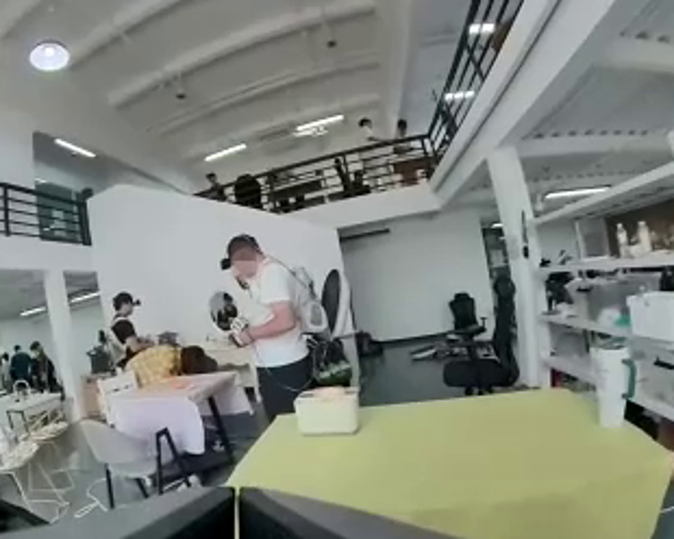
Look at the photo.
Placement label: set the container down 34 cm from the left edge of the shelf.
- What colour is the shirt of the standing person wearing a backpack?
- The shirt is white.
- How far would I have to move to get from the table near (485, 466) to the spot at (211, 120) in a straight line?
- 8.82m
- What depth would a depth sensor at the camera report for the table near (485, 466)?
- 0.75m
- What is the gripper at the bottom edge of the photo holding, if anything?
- Nothing
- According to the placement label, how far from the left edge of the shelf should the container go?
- 34 cm
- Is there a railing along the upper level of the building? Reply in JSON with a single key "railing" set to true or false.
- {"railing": true}
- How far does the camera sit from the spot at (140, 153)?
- 6.57m
